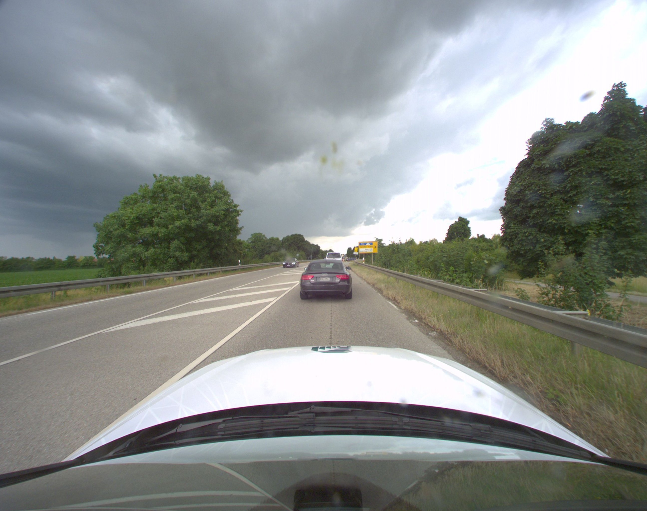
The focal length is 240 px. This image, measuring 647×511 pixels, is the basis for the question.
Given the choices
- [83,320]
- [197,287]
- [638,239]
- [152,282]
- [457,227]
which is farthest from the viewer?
[457,227]

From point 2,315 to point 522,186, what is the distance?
1723cm

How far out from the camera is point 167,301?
8.42 metres

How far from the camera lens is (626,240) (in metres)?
7.47

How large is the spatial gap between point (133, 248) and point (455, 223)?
39381 mm

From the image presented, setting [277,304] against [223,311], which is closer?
[223,311]

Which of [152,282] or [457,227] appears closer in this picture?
[152,282]

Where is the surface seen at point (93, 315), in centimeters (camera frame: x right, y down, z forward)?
(-629, 163, 651)

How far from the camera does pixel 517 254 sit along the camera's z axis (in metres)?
10.6

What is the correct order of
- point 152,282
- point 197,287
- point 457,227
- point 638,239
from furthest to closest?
point 457,227 > point 152,282 > point 197,287 > point 638,239

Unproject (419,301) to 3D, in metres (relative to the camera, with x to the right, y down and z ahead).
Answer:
(2.49, 1.29, 6.61)

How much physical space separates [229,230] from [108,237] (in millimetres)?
9695

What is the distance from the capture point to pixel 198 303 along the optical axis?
8.08 metres

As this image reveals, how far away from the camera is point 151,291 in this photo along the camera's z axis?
11.4m

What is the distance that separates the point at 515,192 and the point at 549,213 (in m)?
1.42

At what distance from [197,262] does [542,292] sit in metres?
22.0

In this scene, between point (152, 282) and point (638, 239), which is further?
point (152, 282)

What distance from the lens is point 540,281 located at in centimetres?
558

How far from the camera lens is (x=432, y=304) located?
242 inches

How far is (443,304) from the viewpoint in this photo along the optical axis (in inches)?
233

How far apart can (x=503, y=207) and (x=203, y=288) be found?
1488 centimetres

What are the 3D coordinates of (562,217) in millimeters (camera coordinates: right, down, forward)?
(8108, -1249, 8391)

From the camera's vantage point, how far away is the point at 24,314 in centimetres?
684
